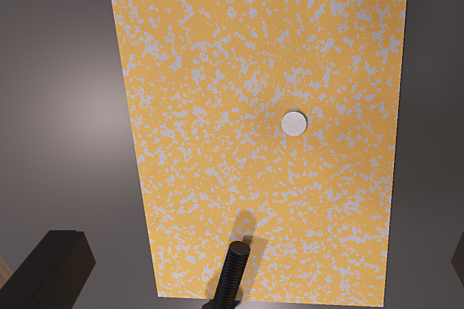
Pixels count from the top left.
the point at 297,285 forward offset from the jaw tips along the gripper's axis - 14.8 centimetres
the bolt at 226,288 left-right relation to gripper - left
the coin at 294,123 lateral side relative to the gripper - right
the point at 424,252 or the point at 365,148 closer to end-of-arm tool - the point at 365,148
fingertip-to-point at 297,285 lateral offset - right: 2.0 centimetres
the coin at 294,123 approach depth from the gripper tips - 18.8 centimetres
